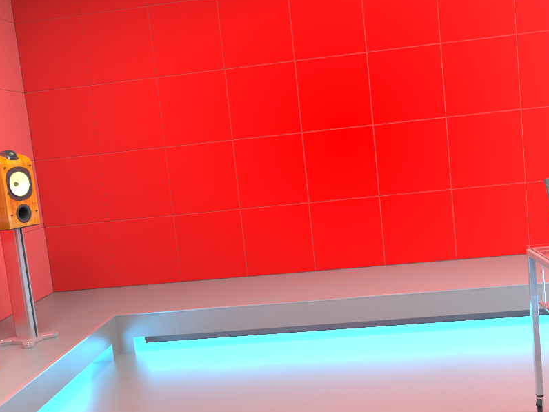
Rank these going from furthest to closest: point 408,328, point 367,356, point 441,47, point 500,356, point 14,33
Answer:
point 14,33
point 441,47
point 408,328
point 367,356
point 500,356

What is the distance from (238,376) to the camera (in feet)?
10.6

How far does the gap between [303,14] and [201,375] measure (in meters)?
2.49

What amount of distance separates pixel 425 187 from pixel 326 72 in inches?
41.6

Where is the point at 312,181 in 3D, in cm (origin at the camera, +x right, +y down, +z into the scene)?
(27, -18, 435)

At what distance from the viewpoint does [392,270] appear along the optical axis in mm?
4188

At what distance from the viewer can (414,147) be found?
4242mm

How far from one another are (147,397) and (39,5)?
2945 mm

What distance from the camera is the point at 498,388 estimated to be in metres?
2.75

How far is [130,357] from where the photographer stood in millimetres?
3730

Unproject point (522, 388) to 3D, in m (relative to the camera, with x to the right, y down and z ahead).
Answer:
(1.10, 0.81, 2.71)

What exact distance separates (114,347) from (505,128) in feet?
9.63

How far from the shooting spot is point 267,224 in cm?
442

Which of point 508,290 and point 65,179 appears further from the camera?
point 65,179

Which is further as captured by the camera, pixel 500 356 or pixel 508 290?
pixel 508 290

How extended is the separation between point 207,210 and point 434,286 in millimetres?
1711

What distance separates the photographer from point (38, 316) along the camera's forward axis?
3.96m

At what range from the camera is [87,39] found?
4413mm

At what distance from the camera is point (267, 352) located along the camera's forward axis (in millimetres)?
3540

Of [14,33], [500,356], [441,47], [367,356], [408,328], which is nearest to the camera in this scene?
[500,356]

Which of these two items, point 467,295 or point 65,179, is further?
point 65,179

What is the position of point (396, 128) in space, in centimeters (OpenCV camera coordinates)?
(85, -54, 424)

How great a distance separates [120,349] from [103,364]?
0.16 m
